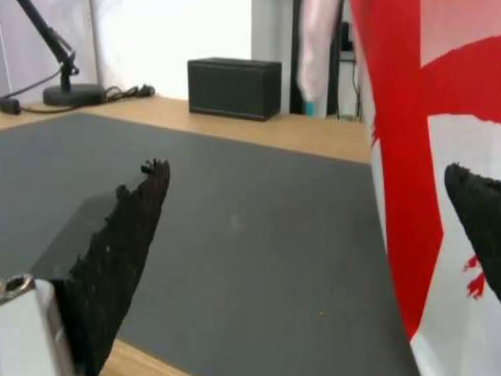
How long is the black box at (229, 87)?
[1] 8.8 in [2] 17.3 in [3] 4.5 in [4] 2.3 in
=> 1
